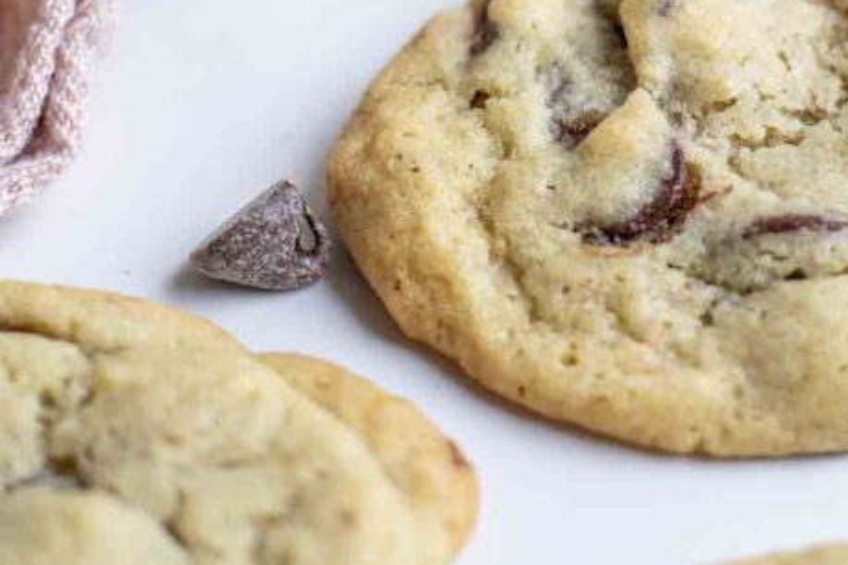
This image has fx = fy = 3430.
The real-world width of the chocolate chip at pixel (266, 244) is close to 9 millimeters.
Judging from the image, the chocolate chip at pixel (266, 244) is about 12 millimeters long.
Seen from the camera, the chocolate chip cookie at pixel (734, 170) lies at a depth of 314 millimeters.
